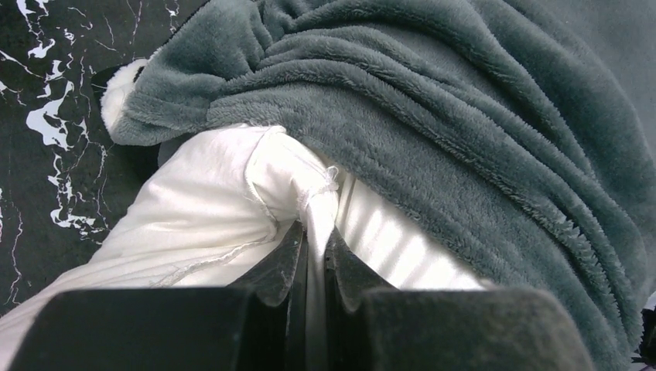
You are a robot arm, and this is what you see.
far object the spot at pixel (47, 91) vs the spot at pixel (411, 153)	the spot at pixel (47, 91)
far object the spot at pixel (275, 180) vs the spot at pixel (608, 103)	the spot at pixel (608, 103)
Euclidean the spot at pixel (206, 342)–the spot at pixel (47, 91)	33.9 centimetres
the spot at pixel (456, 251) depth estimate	15.0 centimetres
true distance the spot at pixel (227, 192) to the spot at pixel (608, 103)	21.1 centimetres
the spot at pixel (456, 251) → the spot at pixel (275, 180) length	8.6 centimetres
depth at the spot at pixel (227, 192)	14.3 centimetres
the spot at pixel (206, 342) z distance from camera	3.0 centimetres
